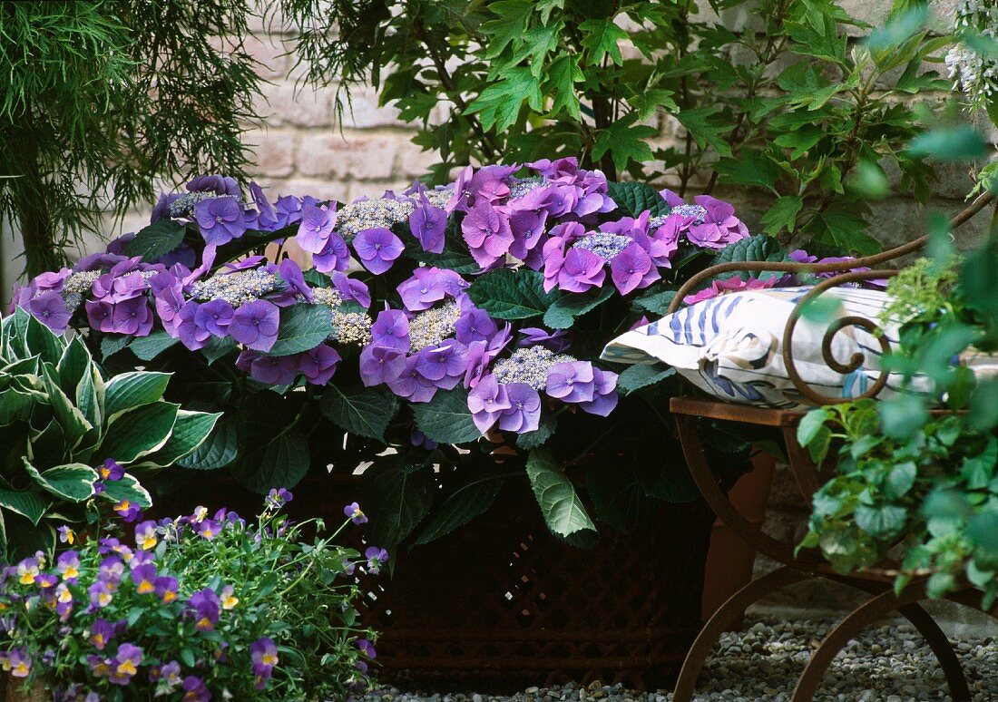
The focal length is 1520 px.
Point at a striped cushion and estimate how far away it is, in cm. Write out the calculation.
Position in the image: (755, 347)
Edges: (605, 350), (895, 344)
Span in the image = √((895 - 605)² + (350 - 344)²) = 290 px
Actual span ≈ 37.3 cm
Distance from the camera = focal length × actual span / span in the image = 1520 × 37.3 / 290 = 195.5 cm
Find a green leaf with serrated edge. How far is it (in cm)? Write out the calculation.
Position in the image: (511, 294)
Edges: (467, 290), (556, 297)
Span in the image = √((556 - 467)² + (297 - 290)²) = 89 px
Actual span ≈ 13.6 cm
Distance from the camera = focal length × actual span / span in the image = 1520 × 13.6 / 89 = 232.3 cm
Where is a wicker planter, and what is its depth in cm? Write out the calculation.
Position in the image: (528, 595)
Edges: (185, 508), (699, 611)
Span in the image = √((699 - 185)² + (611 - 508)²) = 524 px
Actual span ≈ 82.9 cm
Distance from the camera = focal length × actual span / span in the image = 1520 × 82.9 / 524 = 240.5 cm
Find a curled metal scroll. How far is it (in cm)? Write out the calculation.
Position in the image: (830, 338)
Edges: (820, 404), (852, 271)
Span in the image = √((852 - 820)² + (404 - 271)²) = 137 px
Actual span ≈ 16.6 cm
Distance from the camera = focal length × actual span / span in the image = 1520 × 16.6 / 137 = 184.2 cm
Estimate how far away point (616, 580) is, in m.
2.400
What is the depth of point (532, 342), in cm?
228.2
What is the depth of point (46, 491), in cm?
206.4
